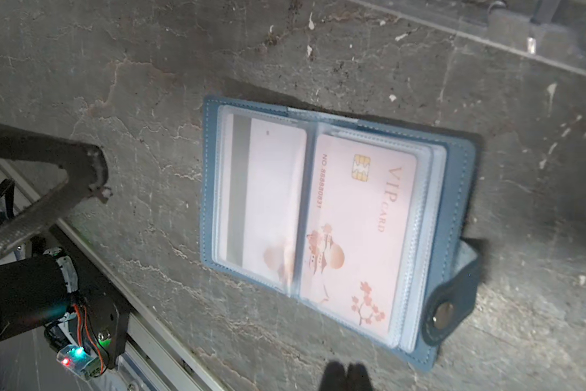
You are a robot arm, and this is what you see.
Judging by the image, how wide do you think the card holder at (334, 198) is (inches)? 3.9in
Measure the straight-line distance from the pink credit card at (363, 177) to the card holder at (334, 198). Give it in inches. 0.8in
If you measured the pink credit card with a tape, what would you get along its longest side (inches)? 3.4in
